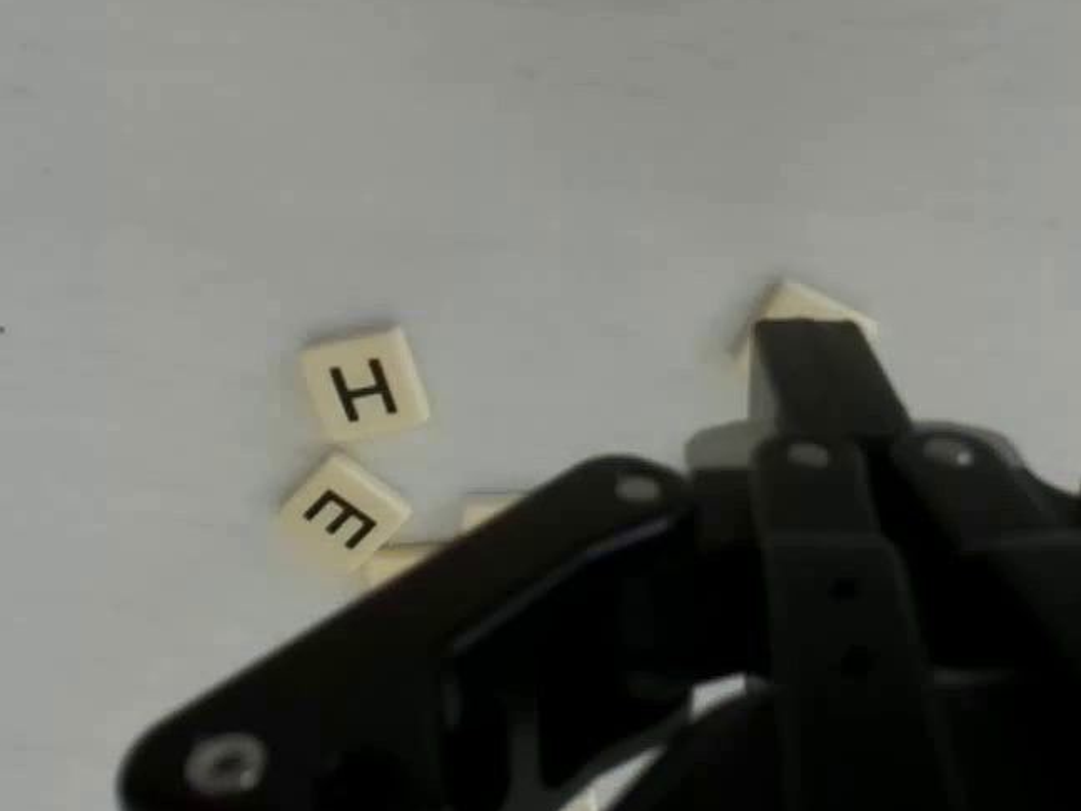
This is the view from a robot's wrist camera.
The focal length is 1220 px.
Tell me how wide the tile @ (361, 382) is. I need it in cm.

2.0 centimeters.

